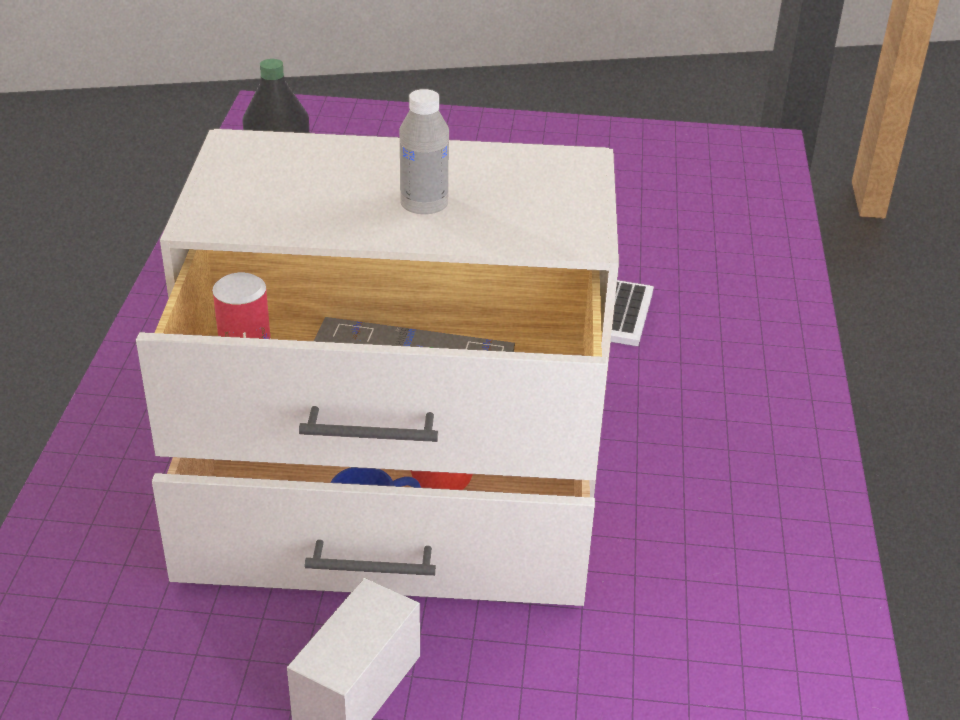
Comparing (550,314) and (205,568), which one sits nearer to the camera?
(205,568)

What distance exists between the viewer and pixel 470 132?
2233 mm

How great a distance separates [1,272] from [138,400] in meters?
1.467

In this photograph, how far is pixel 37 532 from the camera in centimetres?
147.7

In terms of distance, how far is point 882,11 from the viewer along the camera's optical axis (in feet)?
12.985

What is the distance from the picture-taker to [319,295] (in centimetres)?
149.1

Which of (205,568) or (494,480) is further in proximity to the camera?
(494,480)

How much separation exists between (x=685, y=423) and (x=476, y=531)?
418 mm

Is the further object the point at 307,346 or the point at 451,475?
the point at 451,475

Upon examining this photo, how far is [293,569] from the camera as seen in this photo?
4.550ft

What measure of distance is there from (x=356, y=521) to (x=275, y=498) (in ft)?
0.277

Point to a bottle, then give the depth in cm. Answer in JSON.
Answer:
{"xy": [424, 155], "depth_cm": 136.1}

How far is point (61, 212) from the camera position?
316.1 centimetres

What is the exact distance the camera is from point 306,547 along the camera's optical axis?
136.6 centimetres

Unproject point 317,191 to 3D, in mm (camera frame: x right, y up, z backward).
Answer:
(-176, 183, -1436)

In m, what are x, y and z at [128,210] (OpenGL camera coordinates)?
(-0.842, 0.358, -3.175)

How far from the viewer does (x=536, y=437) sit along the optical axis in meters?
1.286

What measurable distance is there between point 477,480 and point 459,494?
22.9cm
